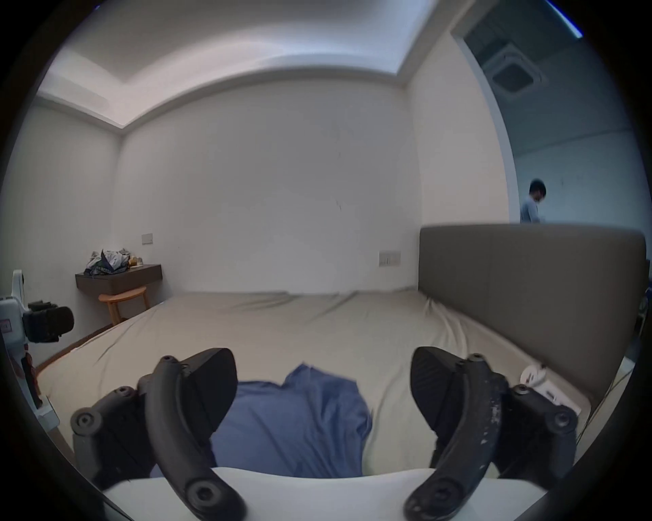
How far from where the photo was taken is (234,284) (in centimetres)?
141.7

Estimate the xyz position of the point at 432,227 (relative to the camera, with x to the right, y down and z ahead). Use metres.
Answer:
(0.747, -0.236, 1.216)

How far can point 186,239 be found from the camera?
134.8cm

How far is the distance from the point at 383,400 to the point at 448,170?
4.346 feet

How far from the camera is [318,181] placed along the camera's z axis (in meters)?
1.357

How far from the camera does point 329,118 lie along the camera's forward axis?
128.7 cm

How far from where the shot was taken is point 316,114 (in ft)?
4.185

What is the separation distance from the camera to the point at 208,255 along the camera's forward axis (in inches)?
54.22

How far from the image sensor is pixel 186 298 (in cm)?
122.6

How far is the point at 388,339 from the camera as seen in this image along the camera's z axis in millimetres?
764

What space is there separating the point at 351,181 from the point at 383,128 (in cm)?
58.8

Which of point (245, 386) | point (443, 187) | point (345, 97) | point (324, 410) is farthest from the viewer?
point (345, 97)

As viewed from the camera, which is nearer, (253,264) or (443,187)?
(443,187)

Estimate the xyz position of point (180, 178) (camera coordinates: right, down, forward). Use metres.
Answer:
(-1.282, -0.726, 1.273)

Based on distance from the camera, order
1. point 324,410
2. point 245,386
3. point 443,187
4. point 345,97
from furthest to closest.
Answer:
point 345,97 → point 443,187 → point 245,386 → point 324,410

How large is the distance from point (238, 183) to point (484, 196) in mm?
1637

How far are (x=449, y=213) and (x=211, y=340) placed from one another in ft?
5.017

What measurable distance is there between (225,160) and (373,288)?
1577 millimetres

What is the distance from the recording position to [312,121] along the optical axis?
1284mm

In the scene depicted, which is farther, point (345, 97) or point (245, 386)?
point (345, 97)

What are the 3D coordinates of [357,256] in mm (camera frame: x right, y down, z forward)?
(236, -37, 1442)

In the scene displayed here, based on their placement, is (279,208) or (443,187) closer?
(443,187)

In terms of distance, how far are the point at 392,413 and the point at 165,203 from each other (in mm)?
2078
